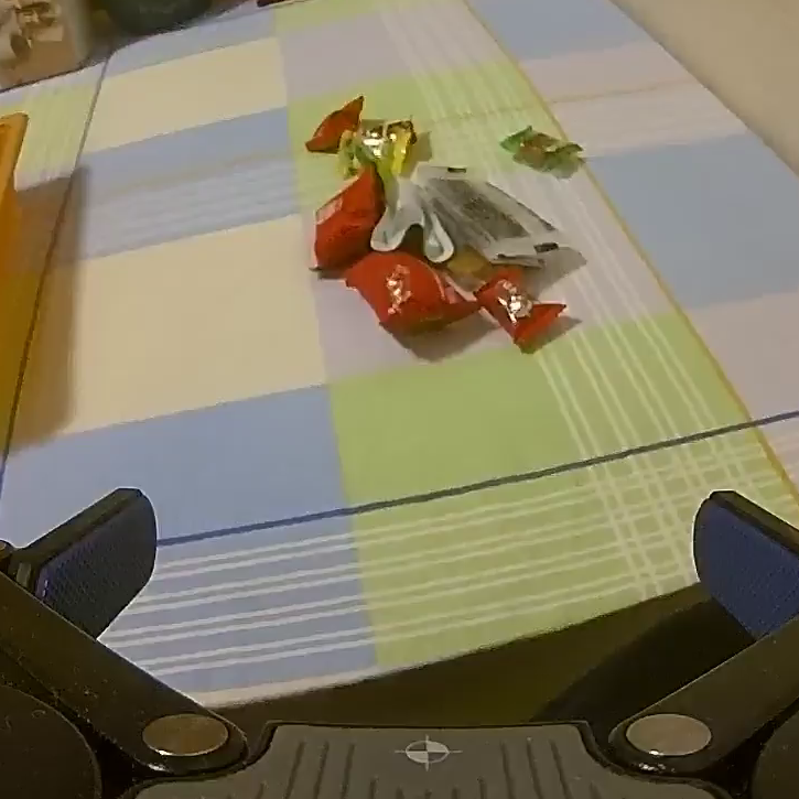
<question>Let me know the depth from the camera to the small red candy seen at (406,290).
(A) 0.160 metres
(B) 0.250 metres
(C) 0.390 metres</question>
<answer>C</answer>
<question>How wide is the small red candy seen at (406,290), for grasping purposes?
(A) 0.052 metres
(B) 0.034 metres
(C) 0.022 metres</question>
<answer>A</answer>
